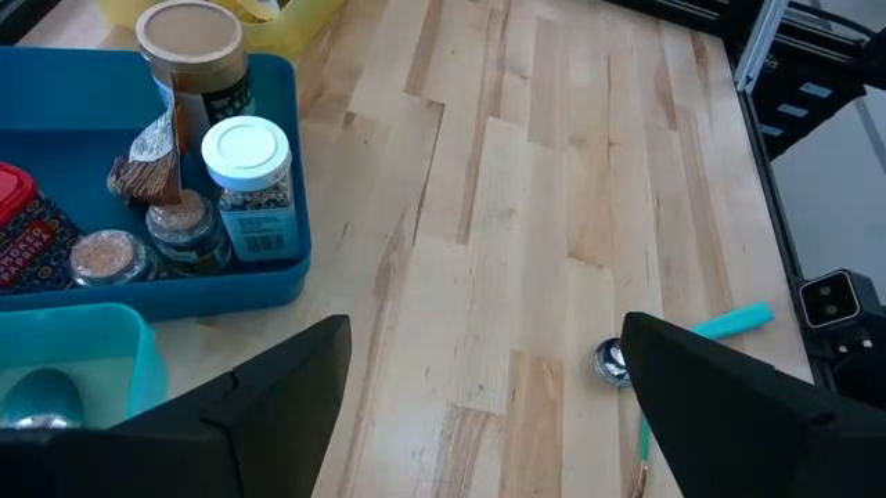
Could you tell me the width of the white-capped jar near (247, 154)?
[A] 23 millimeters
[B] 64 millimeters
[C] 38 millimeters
C
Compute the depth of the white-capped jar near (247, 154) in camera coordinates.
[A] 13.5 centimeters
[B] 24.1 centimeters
B
